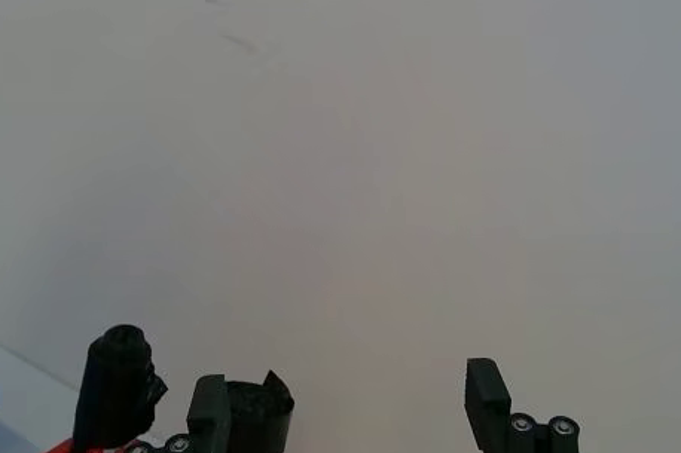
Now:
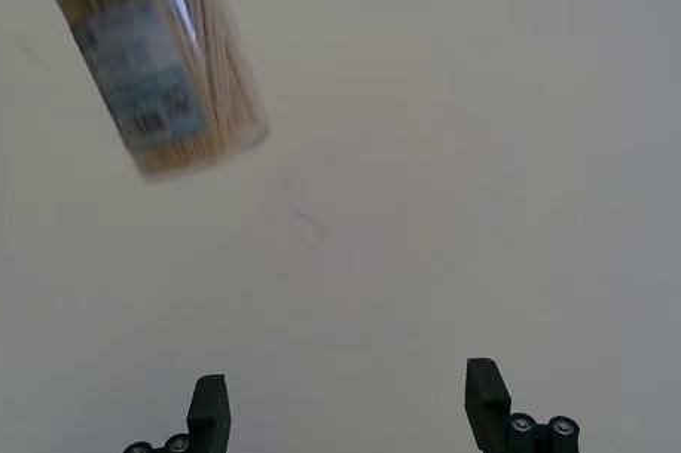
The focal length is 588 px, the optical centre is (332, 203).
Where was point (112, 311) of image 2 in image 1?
[44, 159]
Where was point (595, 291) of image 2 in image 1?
[521, 82]
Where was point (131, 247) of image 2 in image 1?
[53, 91]
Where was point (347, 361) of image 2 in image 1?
[283, 180]
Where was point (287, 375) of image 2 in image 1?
[227, 200]
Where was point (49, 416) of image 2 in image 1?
[1, 269]
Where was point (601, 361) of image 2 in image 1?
[527, 150]
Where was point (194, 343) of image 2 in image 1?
[131, 181]
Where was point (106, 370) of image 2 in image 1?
[49, 218]
